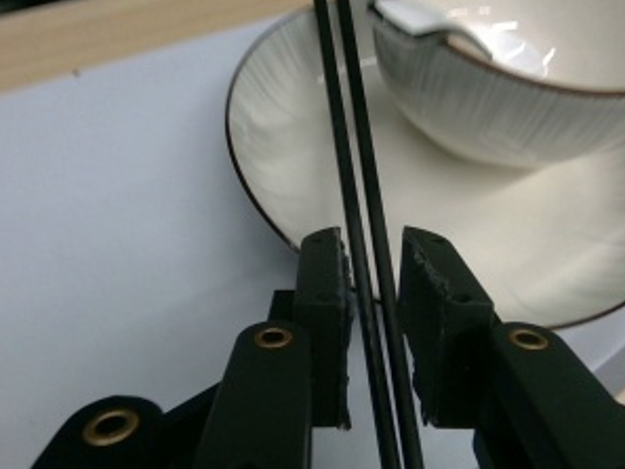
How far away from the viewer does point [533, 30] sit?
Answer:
The z-distance from the camera to point [533, 30] is 7.6 inches.
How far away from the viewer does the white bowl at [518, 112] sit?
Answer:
The z-distance from the camera to the white bowl at [518, 112] is 5.4 inches.
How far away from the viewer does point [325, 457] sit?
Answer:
The z-distance from the camera to point [325, 457] is 5.5 inches.
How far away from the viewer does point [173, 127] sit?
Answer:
The z-distance from the camera to point [173, 127] is 8.3 inches.
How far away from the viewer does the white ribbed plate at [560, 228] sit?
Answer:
The z-distance from the camera to the white ribbed plate at [560, 228] is 7.1 inches.
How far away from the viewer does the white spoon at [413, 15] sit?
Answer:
The z-distance from the camera to the white spoon at [413, 15] is 4.6 inches.
